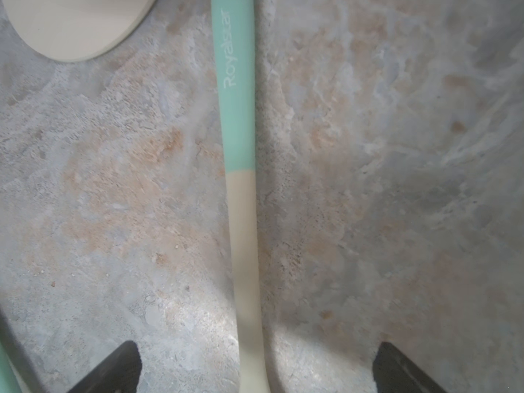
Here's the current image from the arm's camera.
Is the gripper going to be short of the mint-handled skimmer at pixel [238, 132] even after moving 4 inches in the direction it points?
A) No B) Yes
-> A) No
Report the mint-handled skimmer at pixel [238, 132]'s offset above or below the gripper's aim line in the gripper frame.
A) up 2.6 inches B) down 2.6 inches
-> A) up 2.6 inches
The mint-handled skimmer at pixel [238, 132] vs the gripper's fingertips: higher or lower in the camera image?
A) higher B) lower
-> A) higher
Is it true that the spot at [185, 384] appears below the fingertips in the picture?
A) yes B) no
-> A) yes
